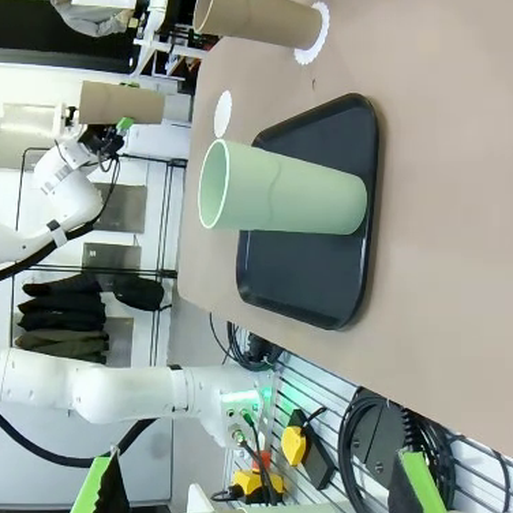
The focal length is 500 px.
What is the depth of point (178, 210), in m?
4.448
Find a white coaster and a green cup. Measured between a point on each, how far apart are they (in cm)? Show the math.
White coaster: at (304, 57), depth ≈ 61.6 cm
Green cup: at (253, 187), depth ≈ 43.3 cm
Gap in the image plane ≈ 26.0 cm
Depth gap = 61.6 - 43.3 = 18.3 cm
Total distance = sqrt(gap in the image plane^2 + depth gap^2) = sqrt(26.0^2 + 18.3^2) = 31.8 cm
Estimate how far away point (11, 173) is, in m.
3.847
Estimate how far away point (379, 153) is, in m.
0.473
